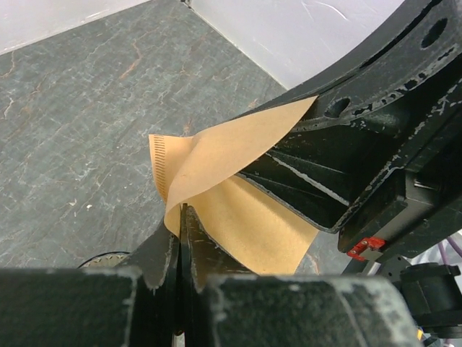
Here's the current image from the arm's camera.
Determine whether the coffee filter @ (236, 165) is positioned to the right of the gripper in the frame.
Yes.
